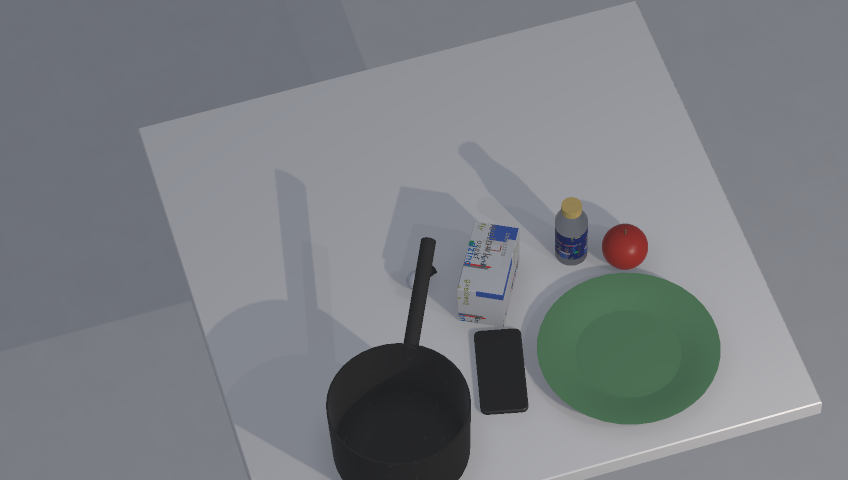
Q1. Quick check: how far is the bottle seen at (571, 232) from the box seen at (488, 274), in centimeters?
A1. 14

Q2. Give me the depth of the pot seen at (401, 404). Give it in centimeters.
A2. 429

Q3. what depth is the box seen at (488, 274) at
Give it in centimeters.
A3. 433

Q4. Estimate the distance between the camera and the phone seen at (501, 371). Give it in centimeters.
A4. 432

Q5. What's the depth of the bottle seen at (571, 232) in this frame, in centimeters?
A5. 437

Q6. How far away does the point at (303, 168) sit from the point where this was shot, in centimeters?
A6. 456

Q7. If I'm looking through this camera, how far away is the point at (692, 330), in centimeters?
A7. 435

